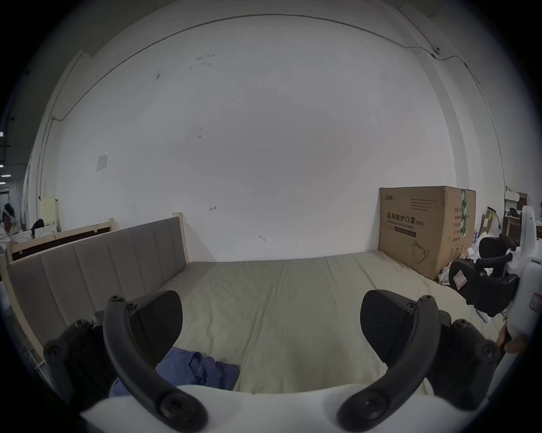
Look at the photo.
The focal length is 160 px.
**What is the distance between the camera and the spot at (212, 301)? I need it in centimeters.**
61.1 cm

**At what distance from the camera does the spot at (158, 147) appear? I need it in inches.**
39.7 in

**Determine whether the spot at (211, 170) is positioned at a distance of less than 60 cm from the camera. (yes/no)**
no

